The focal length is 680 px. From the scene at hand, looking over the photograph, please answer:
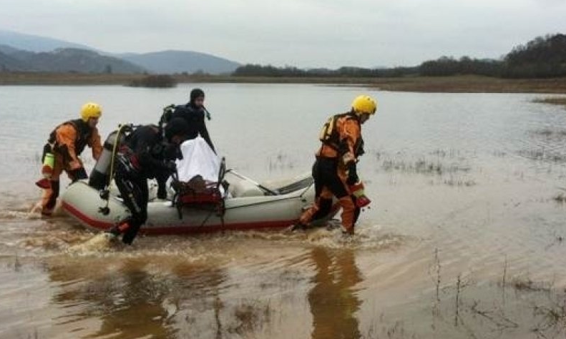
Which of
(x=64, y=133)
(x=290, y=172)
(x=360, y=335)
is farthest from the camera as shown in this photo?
(x=290, y=172)

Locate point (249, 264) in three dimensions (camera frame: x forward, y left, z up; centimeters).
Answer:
(732, 36, -103)

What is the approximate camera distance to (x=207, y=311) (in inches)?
224

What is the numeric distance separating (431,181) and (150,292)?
8278 millimetres

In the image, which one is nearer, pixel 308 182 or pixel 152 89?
pixel 308 182

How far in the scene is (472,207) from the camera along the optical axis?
10.7 meters

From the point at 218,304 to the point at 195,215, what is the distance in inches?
107

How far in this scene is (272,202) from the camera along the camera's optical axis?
8.82m

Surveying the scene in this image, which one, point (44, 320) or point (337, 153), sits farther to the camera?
point (337, 153)

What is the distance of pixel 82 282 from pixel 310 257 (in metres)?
2.51

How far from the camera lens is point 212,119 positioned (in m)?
29.7

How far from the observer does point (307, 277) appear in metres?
6.85

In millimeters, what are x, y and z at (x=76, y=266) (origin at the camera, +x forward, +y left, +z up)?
(7086, 2157, -1011)

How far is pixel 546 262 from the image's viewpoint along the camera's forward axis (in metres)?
7.45

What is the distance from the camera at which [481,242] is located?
8.46m

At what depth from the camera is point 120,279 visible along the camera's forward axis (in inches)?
262

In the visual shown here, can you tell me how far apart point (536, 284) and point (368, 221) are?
3387mm

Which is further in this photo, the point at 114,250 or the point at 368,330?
the point at 114,250

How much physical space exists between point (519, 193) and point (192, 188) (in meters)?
6.40

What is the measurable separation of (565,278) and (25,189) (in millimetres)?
9366

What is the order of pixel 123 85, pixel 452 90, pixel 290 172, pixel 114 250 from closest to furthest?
pixel 114 250 → pixel 290 172 → pixel 452 90 → pixel 123 85

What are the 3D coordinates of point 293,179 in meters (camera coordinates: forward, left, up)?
(10.17, -0.16, -0.14)

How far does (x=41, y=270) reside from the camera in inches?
272
